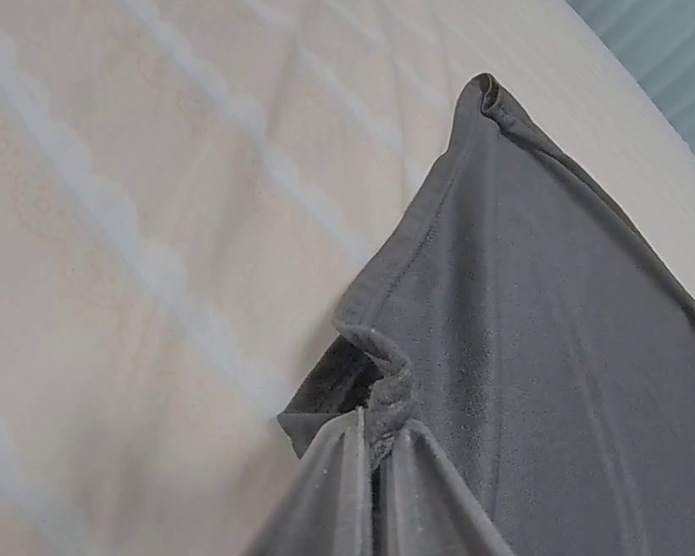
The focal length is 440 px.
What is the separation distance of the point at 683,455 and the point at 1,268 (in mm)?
406

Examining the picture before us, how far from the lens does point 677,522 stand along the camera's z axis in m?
0.234

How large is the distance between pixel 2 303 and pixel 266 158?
0.386 feet

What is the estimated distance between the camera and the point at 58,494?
10.8 cm

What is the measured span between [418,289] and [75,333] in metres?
0.135

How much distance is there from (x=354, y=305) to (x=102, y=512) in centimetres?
11.3

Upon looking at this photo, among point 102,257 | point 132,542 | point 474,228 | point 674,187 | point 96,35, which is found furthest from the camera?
point 674,187

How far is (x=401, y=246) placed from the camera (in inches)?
8.06

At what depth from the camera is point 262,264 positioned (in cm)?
16.7

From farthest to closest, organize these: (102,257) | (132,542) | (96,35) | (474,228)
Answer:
1. (474,228)
2. (96,35)
3. (102,257)
4. (132,542)

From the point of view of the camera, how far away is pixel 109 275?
0.443 ft

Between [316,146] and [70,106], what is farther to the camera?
[316,146]

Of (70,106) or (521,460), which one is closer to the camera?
(70,106)

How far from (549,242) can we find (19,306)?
0.292 meters

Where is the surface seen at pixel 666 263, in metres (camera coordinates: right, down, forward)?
(0.352, -0.005, 0.417)

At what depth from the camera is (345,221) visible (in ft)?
0.642

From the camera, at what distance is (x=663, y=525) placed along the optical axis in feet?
0.736

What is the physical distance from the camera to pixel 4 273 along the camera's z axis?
0.117 meters

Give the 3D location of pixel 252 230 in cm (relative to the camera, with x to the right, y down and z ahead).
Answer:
(-3.7, -1.8, 17.0)

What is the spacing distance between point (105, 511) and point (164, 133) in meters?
0.135

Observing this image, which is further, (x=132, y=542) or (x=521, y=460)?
(x=521, y=460)

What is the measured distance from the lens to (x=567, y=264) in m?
0.287

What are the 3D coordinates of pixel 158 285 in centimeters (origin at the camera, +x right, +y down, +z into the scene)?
(-6.3, 0.4, 14.3)
